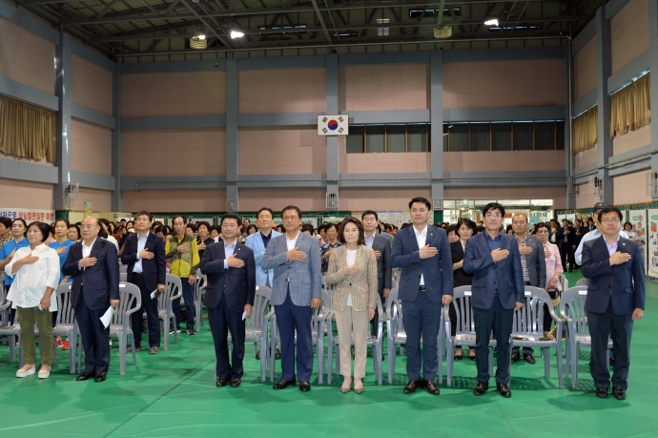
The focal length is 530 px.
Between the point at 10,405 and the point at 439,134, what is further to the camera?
the point at 439,134

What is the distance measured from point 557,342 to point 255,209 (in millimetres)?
16557

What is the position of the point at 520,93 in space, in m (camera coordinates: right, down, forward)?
(7.12, -4.68, 19.59)

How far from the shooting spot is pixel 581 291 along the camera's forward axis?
4977 millimetres

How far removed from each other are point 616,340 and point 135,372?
460cm

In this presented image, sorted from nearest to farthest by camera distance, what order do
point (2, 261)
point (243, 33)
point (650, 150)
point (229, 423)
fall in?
1. point (229, 423)
2. point (2, 261)
3. point (650, 150)
4. point (243, 33)

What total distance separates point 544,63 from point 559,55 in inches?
21.9

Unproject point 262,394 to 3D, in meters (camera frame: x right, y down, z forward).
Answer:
(-0.59, 1.56, 4.68)

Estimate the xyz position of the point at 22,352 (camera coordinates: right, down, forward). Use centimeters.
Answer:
(-319, 139, 548)

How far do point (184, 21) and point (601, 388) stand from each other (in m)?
19.7

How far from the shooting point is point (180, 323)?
845 cm

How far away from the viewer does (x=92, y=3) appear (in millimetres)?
17422

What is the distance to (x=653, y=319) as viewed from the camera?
8.36 m

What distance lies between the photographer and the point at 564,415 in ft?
13.5

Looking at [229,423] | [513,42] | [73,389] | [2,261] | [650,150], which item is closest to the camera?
[229,423]

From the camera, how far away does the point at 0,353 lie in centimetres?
629

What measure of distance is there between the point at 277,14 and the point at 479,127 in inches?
345

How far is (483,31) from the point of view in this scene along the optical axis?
19.7 metres

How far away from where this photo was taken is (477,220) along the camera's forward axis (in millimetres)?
19844

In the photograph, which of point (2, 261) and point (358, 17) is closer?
point (2, 261)

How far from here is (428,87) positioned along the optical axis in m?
19.9

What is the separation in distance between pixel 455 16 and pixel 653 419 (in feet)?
58.7

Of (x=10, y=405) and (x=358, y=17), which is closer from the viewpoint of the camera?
(x=10, y=405)
